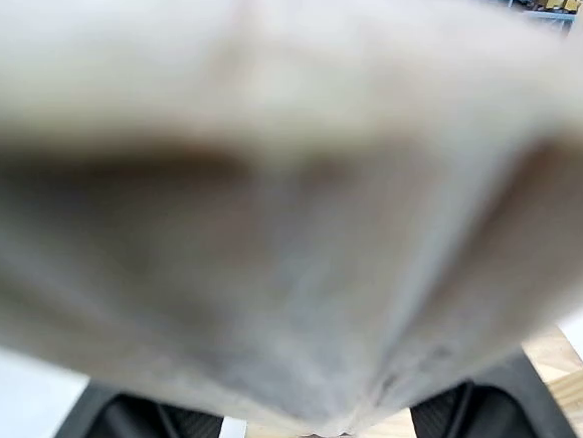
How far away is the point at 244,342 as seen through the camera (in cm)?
5.3

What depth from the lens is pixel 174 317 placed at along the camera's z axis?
0.053 m

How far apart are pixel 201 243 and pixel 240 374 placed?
0.024 meters

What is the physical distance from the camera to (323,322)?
0.052 m

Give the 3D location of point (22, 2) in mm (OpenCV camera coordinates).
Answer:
(-74, -59, 88)

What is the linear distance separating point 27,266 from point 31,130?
0.047 meters

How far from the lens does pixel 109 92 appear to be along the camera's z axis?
3.36 inches

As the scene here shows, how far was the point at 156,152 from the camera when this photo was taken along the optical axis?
3.36 inches

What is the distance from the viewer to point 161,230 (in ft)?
0.178

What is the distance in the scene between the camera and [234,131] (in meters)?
0.085

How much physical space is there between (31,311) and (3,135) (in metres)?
0.055

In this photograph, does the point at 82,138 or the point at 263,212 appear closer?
the point at 263,212

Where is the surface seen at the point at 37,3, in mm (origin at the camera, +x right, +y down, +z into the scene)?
(-69, -59, 88)

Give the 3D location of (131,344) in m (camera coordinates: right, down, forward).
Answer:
(-0.027, 0.022, 0.053)

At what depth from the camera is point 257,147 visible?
83 millimetres

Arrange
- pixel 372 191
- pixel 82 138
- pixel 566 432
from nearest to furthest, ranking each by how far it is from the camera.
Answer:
pixel 566 432
pixel 372 191
pixel 82 138

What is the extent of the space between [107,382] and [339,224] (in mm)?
48

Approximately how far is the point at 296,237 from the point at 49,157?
7.3cm

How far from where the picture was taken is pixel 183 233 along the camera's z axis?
0.054 metres

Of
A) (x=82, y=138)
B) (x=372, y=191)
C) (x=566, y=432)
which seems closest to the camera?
(x=566, y=432)

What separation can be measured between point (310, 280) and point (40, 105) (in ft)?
0.281

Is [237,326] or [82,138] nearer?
[237,326]
